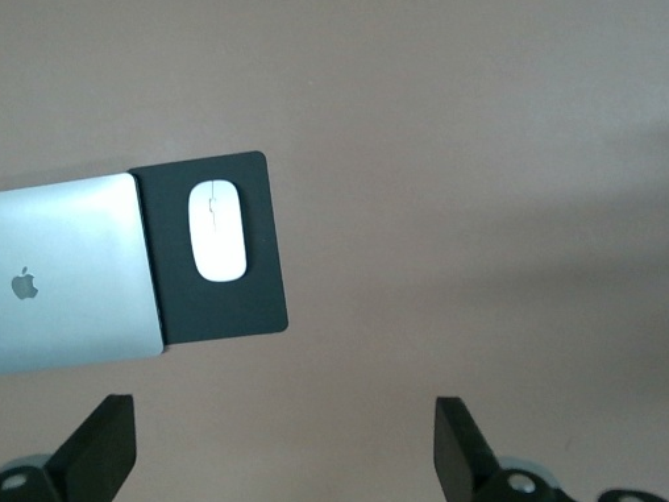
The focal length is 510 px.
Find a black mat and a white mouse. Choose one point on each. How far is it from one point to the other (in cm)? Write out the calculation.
Black mat: at (266, 298), depth: about 58.5 cm
White mouse: at (216, 229), depth: about 57.4 cm
Offset in the image plane: about 9.6 cm
Depth offset = 58.5 - 57.4 = 1.1 cm
Total distance = sqrt(offset in the image plane^2 + depth offset^2) = sqrt(9.6^2 + 1.1^2) = 9.7 cm
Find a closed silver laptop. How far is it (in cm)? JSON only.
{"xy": [16, 290], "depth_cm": 58.9}
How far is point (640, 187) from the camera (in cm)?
55.6
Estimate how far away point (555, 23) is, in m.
0.544
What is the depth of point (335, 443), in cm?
59.9
